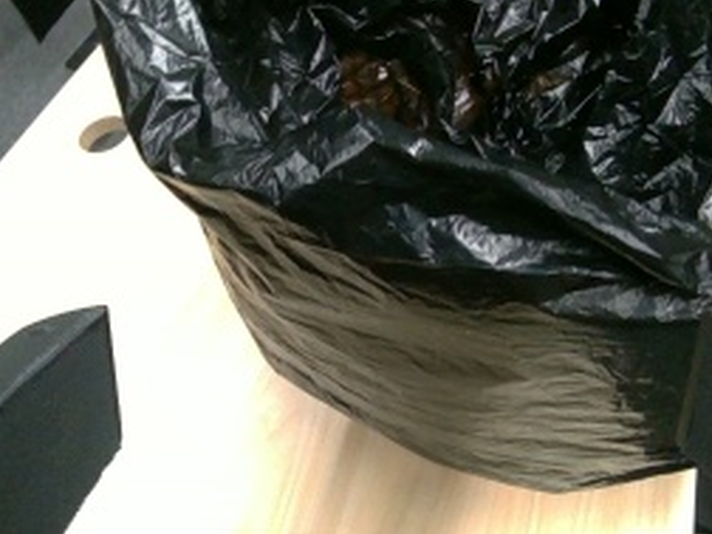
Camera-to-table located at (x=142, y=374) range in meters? about 0.425 m
